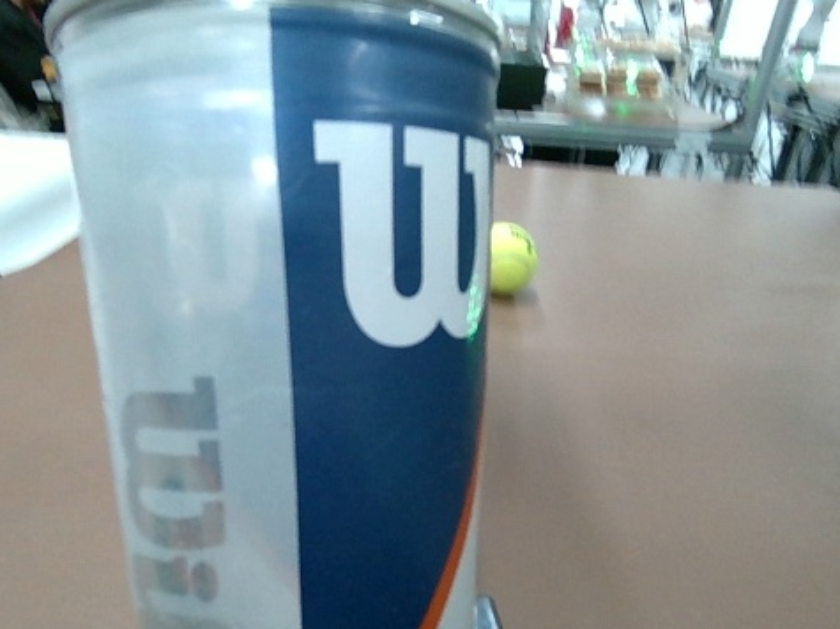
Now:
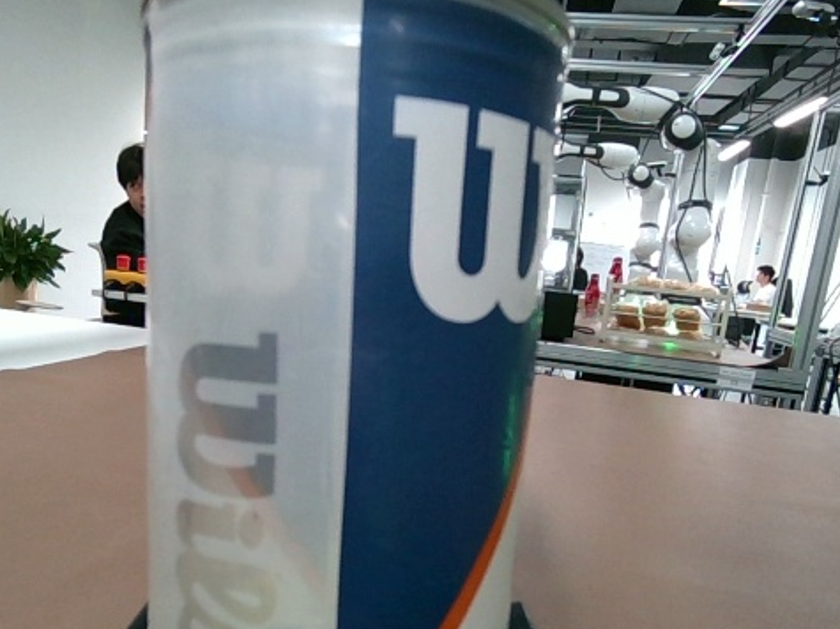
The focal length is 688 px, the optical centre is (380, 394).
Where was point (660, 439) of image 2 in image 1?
[663, 233]
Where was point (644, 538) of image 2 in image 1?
[686, 333]
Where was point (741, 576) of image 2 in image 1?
[758, 357]
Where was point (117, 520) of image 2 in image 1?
hidden
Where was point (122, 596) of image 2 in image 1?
hidden
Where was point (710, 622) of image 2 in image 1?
[748, 394]
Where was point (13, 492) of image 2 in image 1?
hidden
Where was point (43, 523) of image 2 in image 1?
hidden
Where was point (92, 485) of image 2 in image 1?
hidden
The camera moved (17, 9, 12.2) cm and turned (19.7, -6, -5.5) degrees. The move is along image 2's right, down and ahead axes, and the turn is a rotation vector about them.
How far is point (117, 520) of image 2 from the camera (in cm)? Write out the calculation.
Match in image 1: hidden, so can't triangulate
Depth: about 41.6 cm
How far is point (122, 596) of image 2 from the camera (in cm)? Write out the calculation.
Match in image 1: hidden, so can't triangulate
Depth: about 33.1 cm
